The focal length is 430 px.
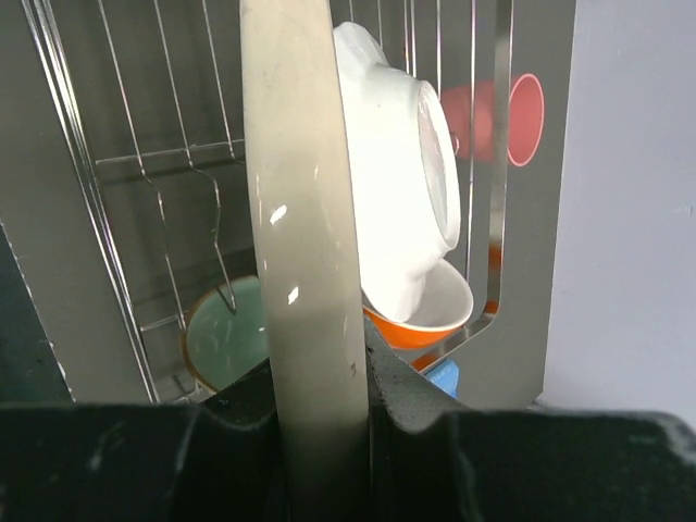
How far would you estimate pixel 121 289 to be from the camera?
0.287m

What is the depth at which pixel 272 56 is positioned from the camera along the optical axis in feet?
0.213

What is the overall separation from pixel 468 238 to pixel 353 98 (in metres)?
0.290

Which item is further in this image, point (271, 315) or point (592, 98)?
point (592, 98)

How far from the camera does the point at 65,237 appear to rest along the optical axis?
0.259 m

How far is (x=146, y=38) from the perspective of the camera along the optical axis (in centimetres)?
26.4

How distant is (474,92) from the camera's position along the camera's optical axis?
393 millimetres

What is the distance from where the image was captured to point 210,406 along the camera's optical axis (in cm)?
7.2

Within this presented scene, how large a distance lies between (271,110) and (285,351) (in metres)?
0.039

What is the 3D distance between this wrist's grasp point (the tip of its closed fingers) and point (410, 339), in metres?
0.176

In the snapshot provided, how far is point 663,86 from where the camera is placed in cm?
55.3

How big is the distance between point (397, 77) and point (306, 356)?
0.807 feet

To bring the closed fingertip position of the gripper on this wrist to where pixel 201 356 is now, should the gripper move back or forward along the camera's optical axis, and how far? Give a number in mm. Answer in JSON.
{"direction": "forward", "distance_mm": 105}

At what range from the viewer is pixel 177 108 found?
284 millimetres

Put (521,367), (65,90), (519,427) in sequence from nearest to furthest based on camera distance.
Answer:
(519,427), (65,90), (521,367)

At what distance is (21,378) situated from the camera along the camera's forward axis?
10.56 inches

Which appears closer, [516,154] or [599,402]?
[516,154]

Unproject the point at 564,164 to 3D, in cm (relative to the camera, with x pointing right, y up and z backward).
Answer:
(34.8, 16.0, -67.8)

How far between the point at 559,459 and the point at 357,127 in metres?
0.228

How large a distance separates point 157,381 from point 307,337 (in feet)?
0.962

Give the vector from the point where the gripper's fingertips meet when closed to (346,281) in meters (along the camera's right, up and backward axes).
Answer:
(0.003, 0.017, 0.078)

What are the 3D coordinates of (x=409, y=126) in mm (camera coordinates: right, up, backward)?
(36, 81, -249)

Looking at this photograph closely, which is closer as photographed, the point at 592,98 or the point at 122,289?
the point at 122,289

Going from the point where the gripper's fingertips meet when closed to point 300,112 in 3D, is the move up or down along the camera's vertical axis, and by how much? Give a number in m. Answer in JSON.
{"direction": "up", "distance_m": 0.044}

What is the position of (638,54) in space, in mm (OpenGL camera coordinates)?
(389, 280, -563)

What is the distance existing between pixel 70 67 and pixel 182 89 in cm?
6.4

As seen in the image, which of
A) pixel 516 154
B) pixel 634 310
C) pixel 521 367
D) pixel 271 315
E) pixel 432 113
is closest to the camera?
pixel 271 315
